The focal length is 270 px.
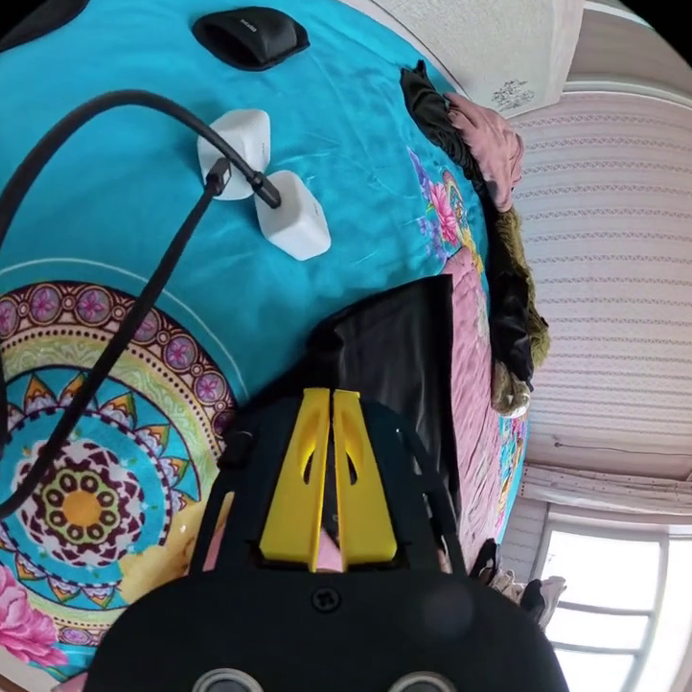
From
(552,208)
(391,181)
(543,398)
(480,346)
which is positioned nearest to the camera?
(391,181)

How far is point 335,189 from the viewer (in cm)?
25.4

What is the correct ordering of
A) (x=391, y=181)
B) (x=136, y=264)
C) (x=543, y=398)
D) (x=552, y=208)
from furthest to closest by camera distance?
(x=543, y=398) → (x=552, y=208) → (x=391, y=181) → (x=136, y=264)

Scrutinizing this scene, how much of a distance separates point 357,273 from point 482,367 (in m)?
0.51

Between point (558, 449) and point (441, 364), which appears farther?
point (558, 449)

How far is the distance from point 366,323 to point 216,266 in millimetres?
148

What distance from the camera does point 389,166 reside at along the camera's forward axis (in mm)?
335

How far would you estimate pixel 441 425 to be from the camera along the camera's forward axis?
373 mm

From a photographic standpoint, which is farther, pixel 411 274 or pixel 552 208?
pixel 552 208

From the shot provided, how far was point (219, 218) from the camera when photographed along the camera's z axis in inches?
6.27

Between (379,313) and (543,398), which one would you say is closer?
(379,313)

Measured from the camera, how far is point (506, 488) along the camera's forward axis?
1.23m

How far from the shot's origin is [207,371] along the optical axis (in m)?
0.14

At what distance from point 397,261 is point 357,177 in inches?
4.41

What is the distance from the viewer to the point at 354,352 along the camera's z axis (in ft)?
0.81

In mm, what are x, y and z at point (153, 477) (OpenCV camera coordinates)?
(-105, 67, 112)

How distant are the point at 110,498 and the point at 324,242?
223 mm

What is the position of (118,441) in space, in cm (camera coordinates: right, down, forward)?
(-11.3, 4.3, 9.9)

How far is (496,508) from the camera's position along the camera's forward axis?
1.05 meters

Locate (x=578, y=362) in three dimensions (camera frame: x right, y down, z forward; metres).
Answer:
(1.865, 0.059, 1.707)

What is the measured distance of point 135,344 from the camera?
0.366 ft

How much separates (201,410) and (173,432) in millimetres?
22

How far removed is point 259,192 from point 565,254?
2.07 metres
